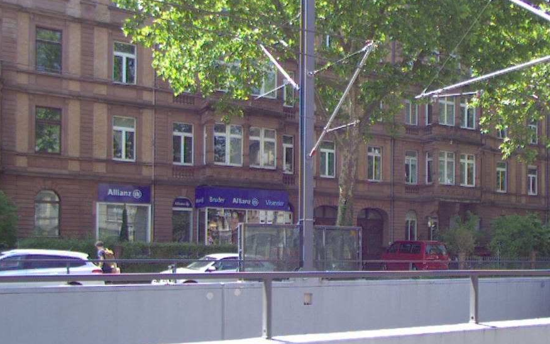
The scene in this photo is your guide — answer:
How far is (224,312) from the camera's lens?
40.7 feet

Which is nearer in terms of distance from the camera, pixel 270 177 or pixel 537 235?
pixel 270 177

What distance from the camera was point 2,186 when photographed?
2899 cm

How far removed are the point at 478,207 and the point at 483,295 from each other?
28901 mm

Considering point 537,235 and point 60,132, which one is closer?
point 60,132

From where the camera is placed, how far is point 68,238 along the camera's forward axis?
2462cm

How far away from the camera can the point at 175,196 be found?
3314cm

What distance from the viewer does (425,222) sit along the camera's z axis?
135ft

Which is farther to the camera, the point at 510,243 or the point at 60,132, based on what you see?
the point at 510,243

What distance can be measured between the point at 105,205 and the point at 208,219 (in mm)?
8882

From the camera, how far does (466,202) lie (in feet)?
138

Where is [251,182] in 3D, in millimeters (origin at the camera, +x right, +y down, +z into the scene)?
(-1206, 550, 33421)

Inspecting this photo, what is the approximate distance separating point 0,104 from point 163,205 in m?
8.70

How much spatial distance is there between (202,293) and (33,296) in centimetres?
311

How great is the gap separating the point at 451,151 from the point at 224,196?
670 inches

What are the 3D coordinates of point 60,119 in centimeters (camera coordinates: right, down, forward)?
(-1026, -233, 3075)

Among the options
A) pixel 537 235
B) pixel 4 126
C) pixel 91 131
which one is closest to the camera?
pixel 4 126

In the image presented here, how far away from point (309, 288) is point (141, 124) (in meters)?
21.2

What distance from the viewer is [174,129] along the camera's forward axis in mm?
33366

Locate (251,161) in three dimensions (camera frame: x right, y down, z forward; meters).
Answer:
(-1.22, -0.48, 34.09)

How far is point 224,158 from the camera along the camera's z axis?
109 ft

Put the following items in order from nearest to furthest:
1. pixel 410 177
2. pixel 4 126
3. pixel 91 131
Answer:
1. pixel 4 126
2. pixel 91 131
3. pixel 410 177

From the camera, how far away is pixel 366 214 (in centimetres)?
3960
